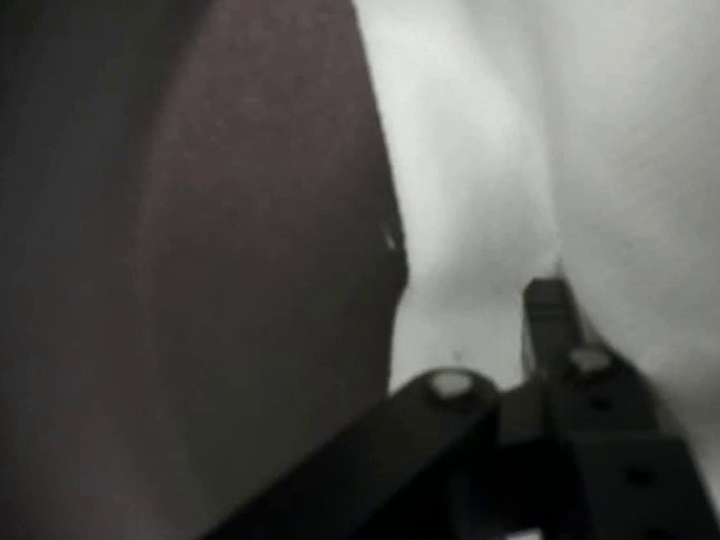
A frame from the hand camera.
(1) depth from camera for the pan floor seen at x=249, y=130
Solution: 170 millimetres
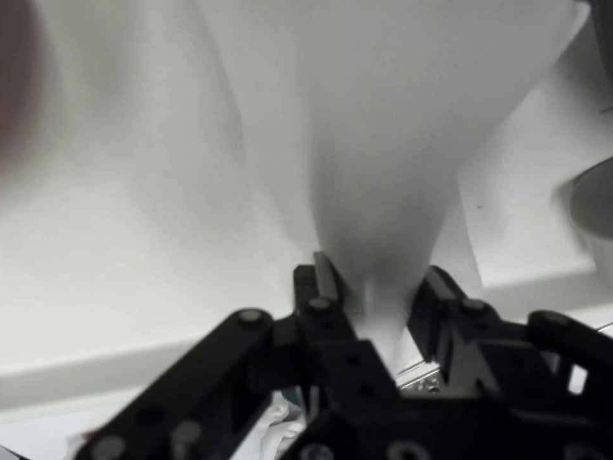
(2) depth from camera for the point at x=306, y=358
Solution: 111 millimetres
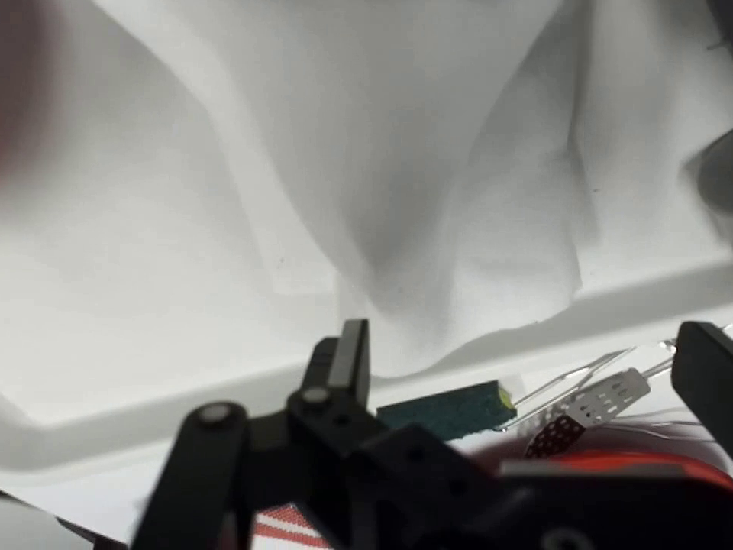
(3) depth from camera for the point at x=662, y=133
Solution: 201 millimetres
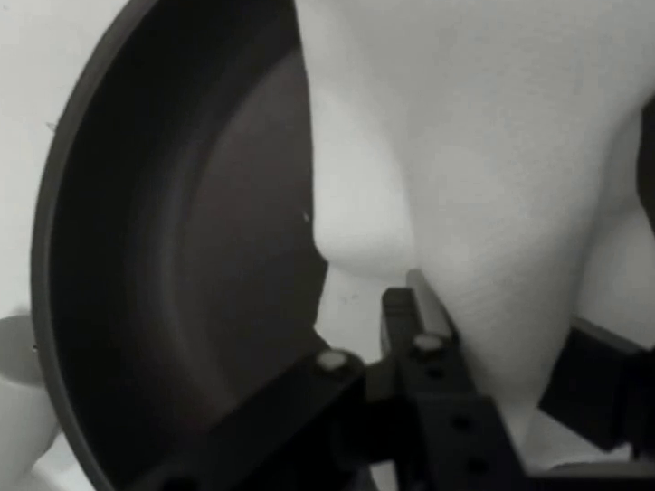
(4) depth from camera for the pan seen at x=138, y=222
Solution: 261 millimetres
